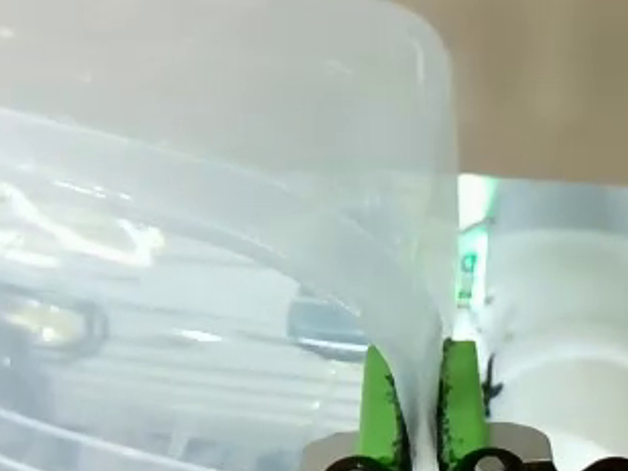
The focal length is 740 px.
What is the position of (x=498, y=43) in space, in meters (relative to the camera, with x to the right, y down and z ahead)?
(0.087, -0.092, 0.336)

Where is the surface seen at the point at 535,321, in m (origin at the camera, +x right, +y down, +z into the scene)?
(0.137, 0.054, 0.443)

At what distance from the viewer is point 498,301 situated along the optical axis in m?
0.486

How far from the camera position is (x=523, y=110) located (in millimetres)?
354

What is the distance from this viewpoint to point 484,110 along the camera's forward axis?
359 mm

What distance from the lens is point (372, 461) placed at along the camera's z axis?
0.111 meters

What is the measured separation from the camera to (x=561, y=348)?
0.415 metres

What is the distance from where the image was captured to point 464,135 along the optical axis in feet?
1.215

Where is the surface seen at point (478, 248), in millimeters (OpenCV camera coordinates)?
(124, 10, 549)

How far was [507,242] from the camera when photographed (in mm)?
521

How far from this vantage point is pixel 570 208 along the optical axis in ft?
1.654

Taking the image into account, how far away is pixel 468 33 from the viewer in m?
0.335
